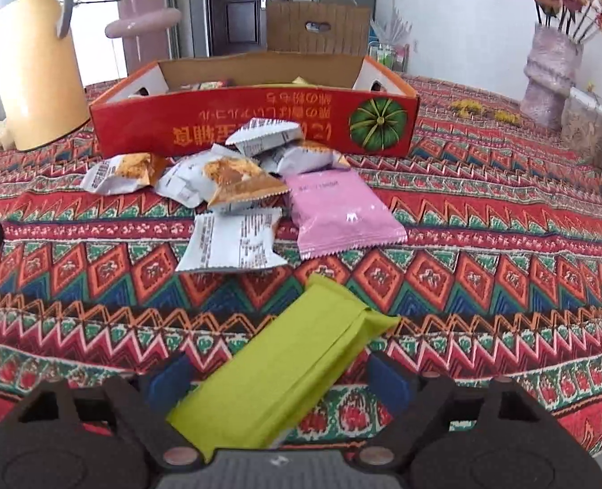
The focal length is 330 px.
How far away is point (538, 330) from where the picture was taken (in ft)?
0.574

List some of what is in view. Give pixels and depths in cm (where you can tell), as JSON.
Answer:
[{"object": "patterned tablecloth", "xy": [54, 279], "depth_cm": 18.9}, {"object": "green snack bar", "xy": [283, 366], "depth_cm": 12.1}, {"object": "red cardboard box", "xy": [234, 125]}, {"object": "pink packet", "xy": [344, 215], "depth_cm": 21.7}]

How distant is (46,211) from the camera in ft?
0.819

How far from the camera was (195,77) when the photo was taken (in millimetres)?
458

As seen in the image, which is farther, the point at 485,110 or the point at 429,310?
the point at 485,110

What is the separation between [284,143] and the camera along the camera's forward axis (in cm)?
26.2

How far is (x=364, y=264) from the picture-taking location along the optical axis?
21.1 centimetres

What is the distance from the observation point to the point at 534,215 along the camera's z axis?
0.274 m

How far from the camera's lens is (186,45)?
10.624ft

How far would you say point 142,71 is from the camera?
1.258ft

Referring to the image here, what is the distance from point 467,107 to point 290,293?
52.0cm

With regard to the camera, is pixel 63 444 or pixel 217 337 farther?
pixel 217 337

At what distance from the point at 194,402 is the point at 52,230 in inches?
8.77

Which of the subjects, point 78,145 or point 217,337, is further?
point 78,145

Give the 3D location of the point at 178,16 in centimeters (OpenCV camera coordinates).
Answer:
(-21.7, -43.6, 48.8)

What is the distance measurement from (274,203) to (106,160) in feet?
0.595

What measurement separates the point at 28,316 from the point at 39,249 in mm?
72

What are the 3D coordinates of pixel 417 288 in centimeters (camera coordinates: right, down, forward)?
(7.3, 2.6, 19.7)
